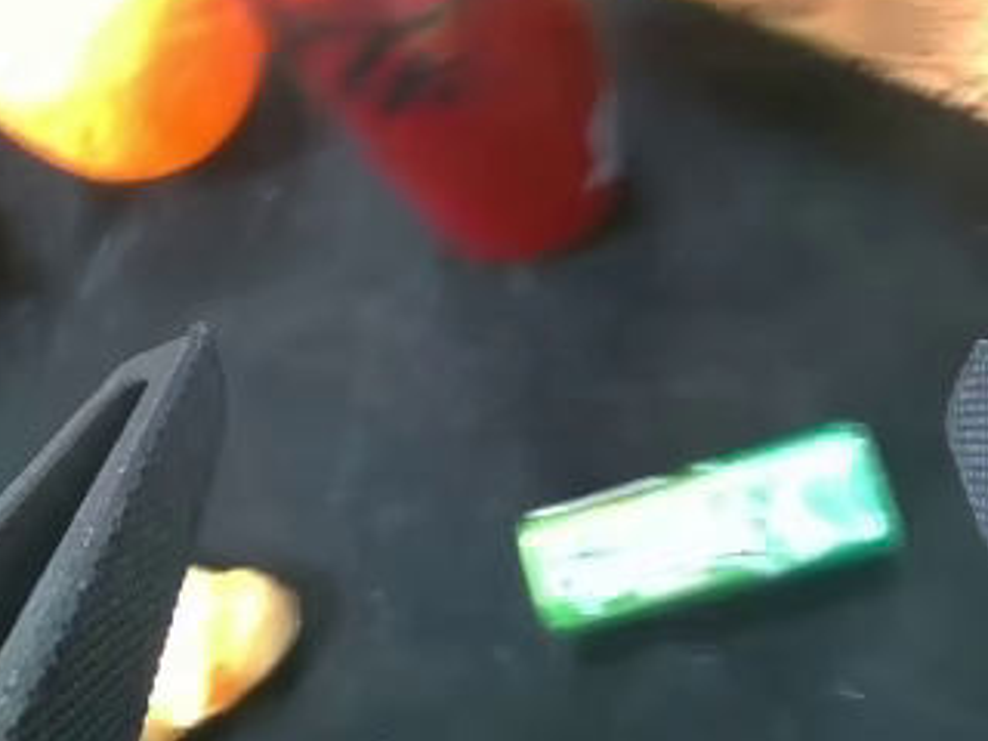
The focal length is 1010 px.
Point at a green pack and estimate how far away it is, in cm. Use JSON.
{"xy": [770, 514], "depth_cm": 22.2}
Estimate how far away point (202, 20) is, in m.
0.242
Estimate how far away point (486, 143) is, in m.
0.193
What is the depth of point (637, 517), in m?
0.228
